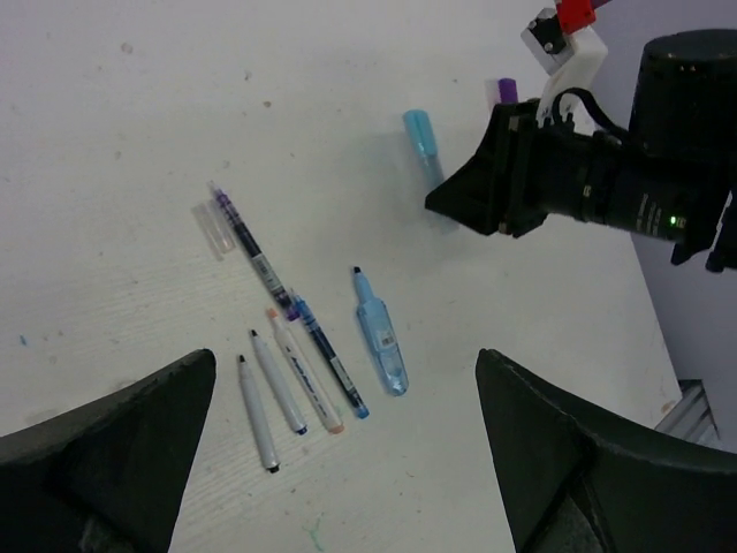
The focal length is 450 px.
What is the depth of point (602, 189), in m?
0.294
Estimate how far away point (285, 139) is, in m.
0.382
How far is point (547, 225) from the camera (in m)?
0.568
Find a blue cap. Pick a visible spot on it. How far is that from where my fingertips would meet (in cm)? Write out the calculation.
Where the fingertips would meet: pixel (350, 354), depth ≈ 14.8 cm
Blue cap: pixel (418, 126), depth ≈ 46.0 cm
Ahead = object depth − fingertip depth = 46.0 − 14.8 = 31.2 cm
Right of the fingertips ≈ 5.2 cm
Down from the fingertips ≈ -18.2 cm
Straight-line distance = √(ahead² + right² + down²) = √(31.2² + 5.2² + (-18.2)²) = 36.5 cm
